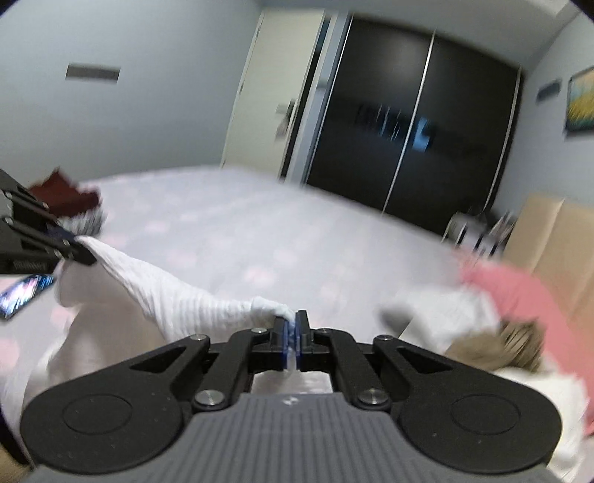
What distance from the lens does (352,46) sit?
6.990ft

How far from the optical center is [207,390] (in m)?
0.059

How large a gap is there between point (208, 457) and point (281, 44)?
3042mm

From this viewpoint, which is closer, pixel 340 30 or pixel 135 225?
pixel 135 225

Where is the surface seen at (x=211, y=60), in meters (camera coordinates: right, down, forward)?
(-0.745, -1.728, 2.013)

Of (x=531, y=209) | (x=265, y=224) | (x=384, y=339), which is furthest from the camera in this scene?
(x=531, y=209)

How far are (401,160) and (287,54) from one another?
1524 mm

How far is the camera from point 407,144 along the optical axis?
2.254 metres

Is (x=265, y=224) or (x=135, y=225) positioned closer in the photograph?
(x=135, y=225)

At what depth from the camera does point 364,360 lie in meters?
0.075

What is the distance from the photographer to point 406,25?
1.852m

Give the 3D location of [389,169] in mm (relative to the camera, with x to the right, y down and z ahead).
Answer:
(889, -745, 2380)

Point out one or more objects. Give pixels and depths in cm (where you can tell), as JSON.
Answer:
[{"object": "lit screen", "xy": [22, 295]}, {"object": "cream door", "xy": [260, 104], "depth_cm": 249.8}]

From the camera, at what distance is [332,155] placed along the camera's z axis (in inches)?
100.59

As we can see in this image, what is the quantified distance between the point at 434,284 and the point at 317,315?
56.2 centimetres

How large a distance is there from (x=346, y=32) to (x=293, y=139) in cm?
128.5

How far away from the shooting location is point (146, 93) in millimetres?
1640

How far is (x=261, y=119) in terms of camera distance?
2538 mm
